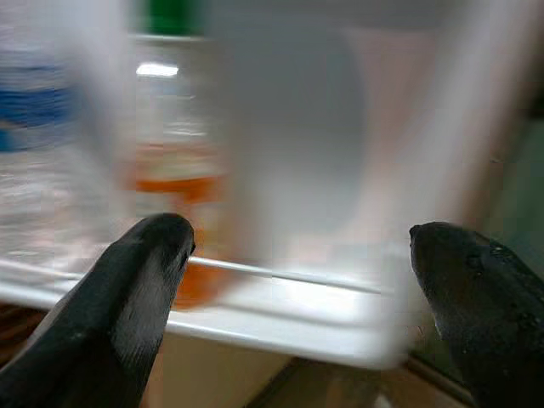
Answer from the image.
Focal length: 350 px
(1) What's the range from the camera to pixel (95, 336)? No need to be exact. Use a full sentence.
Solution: Along the camera's viewing axis, pixel (95, 336) is 2 inches out.
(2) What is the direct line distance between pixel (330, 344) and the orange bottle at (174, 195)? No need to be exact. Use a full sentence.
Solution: Taking depth into account, pixel (330, 344) and the orange bottle at (174, 195) are 5 inches apart.
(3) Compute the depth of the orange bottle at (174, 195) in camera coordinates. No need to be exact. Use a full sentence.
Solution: The scene depth at the orange bottle at (174, 195) is 7 inches.
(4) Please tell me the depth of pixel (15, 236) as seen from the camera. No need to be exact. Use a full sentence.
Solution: The distance from the camera to pixel (15, 236) is 8 inches.
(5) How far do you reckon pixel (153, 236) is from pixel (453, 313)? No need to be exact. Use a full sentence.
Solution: Pixel (153, 236) and pixel (453, 313) sit about 3 inches from each other.
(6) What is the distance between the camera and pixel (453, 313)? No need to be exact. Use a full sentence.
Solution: The distance between the lens and pixel (453, 313) is 3 inches.
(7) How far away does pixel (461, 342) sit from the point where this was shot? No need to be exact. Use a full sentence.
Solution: Seen from the camera, pixel (461, 342) lies at a depth of 3 inches.
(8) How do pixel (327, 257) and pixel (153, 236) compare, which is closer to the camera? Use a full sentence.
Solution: When pixel (327, 257) and pixel (153, 236) are compared by distance to the camera, the closer is pixel (153, 236).
